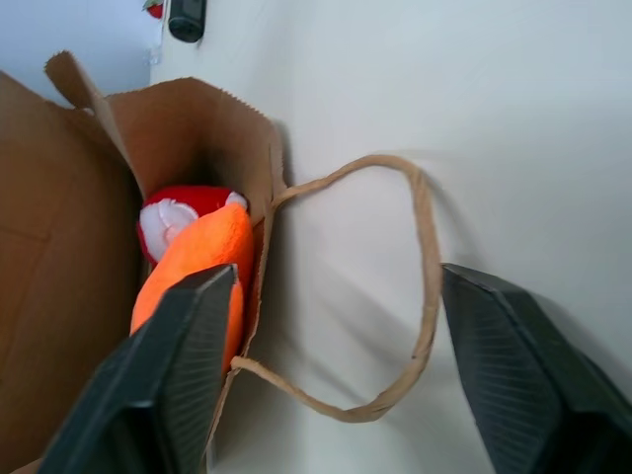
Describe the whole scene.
An open brown paper bag with a looped handle lies on a plain white surface, with a bright orange item and a red and white item inside it. Two dark gripper fingers reach in from the bottom of the view, one on each side of the handle. A small black object and a bit of something red are at the top left.
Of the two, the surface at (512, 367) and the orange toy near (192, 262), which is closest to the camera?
surface at (512, 367)
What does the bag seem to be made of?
It seems to be made of brown paper.
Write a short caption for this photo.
A robot gripper reaches around the handle of a brown bag holding orange and red items.
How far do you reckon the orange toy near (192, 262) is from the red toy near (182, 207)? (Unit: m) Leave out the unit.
0.057
